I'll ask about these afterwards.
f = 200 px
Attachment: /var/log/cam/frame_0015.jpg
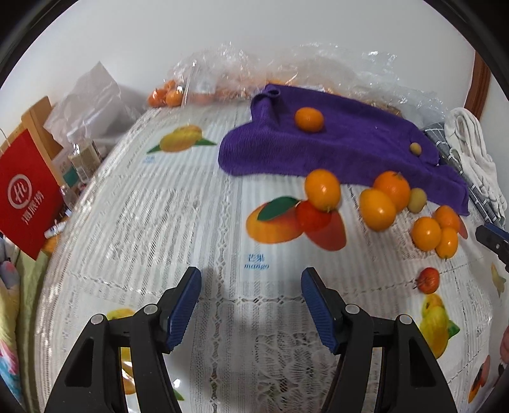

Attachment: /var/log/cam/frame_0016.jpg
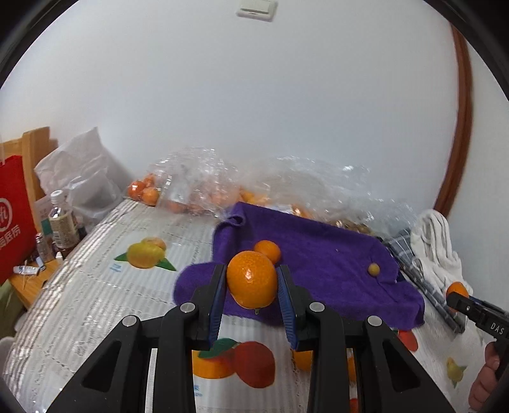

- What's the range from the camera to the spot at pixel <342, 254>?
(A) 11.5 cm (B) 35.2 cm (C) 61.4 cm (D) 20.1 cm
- (B)
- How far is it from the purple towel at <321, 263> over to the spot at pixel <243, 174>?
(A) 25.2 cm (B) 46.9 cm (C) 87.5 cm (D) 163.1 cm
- (A)
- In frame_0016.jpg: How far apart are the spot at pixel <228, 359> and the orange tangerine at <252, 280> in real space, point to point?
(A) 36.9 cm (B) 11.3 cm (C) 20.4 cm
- (B)
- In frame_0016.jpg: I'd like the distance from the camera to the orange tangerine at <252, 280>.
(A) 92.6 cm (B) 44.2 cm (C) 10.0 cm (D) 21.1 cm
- (C)
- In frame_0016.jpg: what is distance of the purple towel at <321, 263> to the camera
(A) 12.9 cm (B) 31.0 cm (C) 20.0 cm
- (B)
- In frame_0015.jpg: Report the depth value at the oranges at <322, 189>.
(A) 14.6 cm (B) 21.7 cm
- (A)
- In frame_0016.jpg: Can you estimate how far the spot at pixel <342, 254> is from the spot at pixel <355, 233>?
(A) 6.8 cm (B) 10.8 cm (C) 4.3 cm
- (A)
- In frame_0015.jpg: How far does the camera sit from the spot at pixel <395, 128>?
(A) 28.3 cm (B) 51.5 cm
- (A)
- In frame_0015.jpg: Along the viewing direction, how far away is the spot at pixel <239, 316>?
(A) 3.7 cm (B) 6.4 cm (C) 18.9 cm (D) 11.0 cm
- (D)
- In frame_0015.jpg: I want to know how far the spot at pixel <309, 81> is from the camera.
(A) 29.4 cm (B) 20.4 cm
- (A)
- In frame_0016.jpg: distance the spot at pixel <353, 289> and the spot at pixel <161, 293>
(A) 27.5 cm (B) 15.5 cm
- (A)
